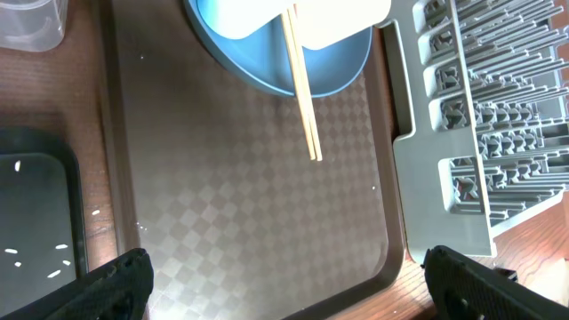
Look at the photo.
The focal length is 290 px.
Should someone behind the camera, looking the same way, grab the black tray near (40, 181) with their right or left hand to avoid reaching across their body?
Left.
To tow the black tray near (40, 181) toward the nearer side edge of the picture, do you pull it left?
Yes.
